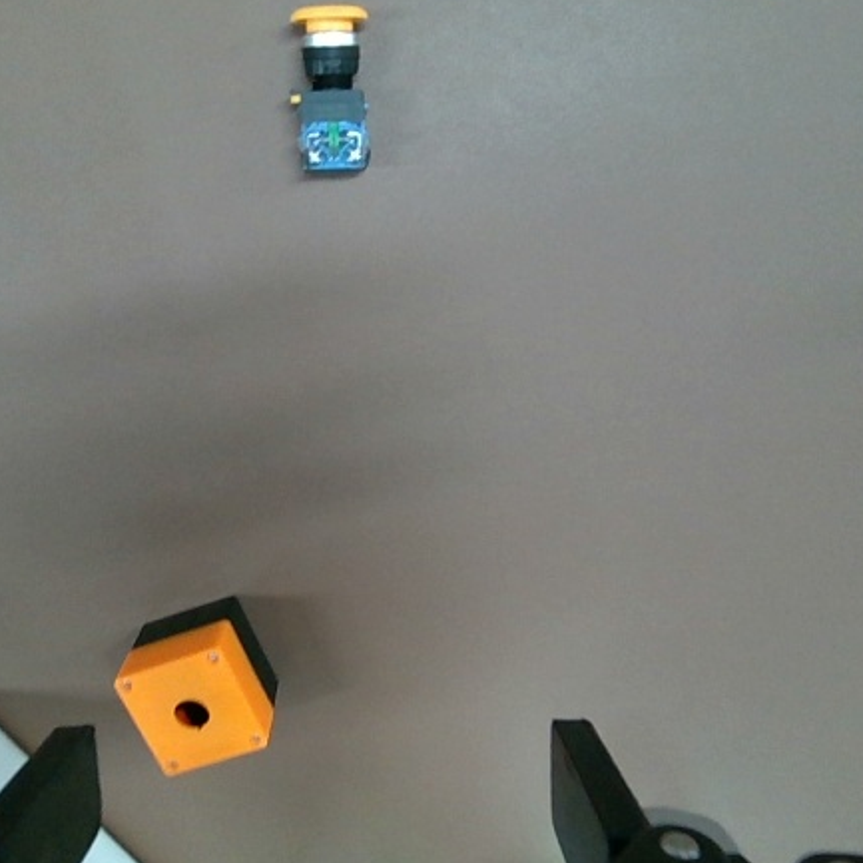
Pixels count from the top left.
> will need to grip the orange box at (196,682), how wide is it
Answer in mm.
approximately 94 mm
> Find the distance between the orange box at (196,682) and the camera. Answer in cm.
approximately 46.2 cm
